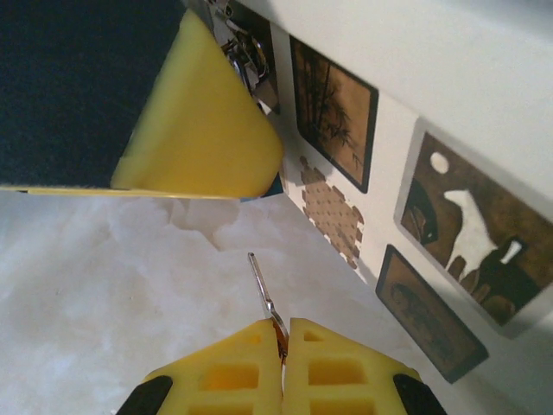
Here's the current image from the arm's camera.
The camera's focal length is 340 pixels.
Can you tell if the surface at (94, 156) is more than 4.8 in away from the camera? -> No
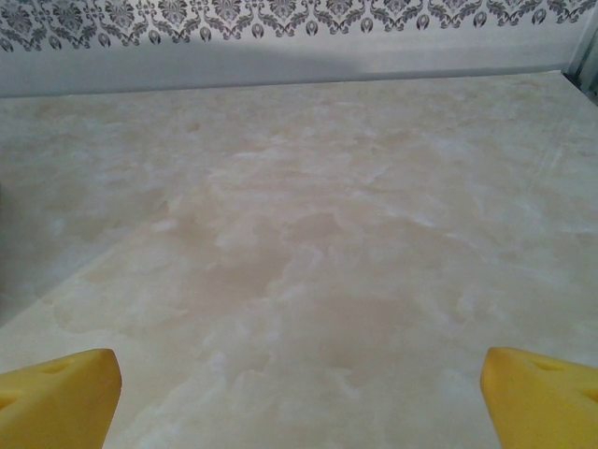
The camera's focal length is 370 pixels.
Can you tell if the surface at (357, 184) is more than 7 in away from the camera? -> Yes
